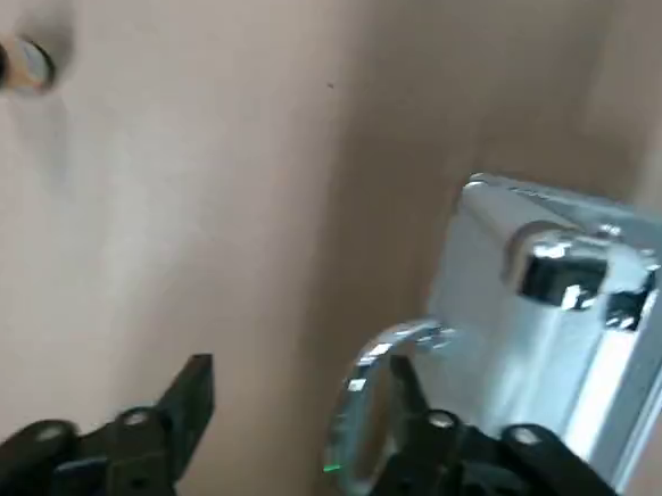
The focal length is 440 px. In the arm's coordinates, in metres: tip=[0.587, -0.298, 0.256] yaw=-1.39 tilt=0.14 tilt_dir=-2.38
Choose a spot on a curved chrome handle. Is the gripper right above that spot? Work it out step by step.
Curved chrome handle: pixel (354, 405)
Spot straight below the gripper: (300, 217)
Error right in the image ~ 0.024 m
Error up in the image ~ -0.051 m
Image right, in the arm's axes = (cos(yaw), sin(yaw)) = (cos(-1.39), sin(-1.39)) = (0.180, -0.984)
Image up, in the arm's axes = (-sin(yaw), cos(yaw)) = (0.984, 0.180)
Move = error right * image right + error up * image up = 0.024 * (0.180, -0.984) + (-0.051) * (0.984, 0.180) = (-0.046, -0.033) m
New position = tip + move = (0.587, -0.298) + (-0.046, -0.033) = (0.541, -0.331) m
Length of the move = sqrt((-0.046)**2 + (-0.033)**2) = 0.057 m
Lined up (within 0.02 m)? 0.057 >= 0.02, so no
